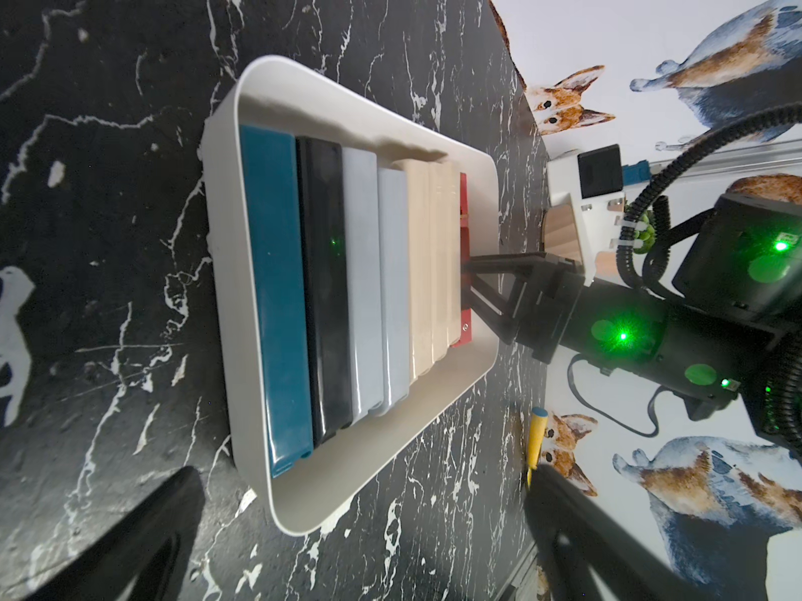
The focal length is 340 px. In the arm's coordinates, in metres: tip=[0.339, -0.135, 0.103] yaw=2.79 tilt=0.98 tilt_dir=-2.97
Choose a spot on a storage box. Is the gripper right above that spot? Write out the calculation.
Storage box: pixel (219, 260)
Where the gripper would land: (253, 429)
Error right in the image ~ -0.002 m
Error up in the image ~ 0.062 m
Image right, in the arm's axes = (cos(yaw), sin(yaw)) = (cos(2.79), sin(2.79)) = (-0.939, 0.344)
Image up, in the arm's axes = (-sin(yaw), cos(yaw)) = (-0.344, -0.939)
Move = error right * image right + error up * image up = -0.002 * (-0.939, 0.344) + 0.062 * (-0.344, -0.939) = (-0.019, -0.059) m
Goal = tip + move = (0.339, -0.135) + (-0.019, -0.059) = (0.320, -0.194) m
Length of the move = sqrt((-0.019)**2 + (-0.059)**2) = 0.062 m
Lined up (within 0.02 m)? 0.062 >= 0.02, so no
